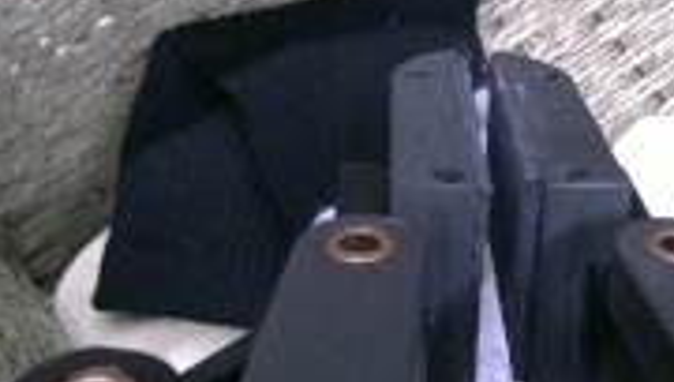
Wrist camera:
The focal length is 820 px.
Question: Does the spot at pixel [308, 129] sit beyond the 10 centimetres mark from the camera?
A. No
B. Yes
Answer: B

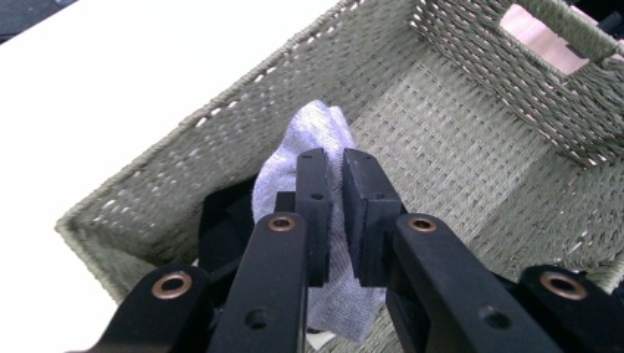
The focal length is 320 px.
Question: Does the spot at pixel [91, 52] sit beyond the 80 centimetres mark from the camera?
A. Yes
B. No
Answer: B

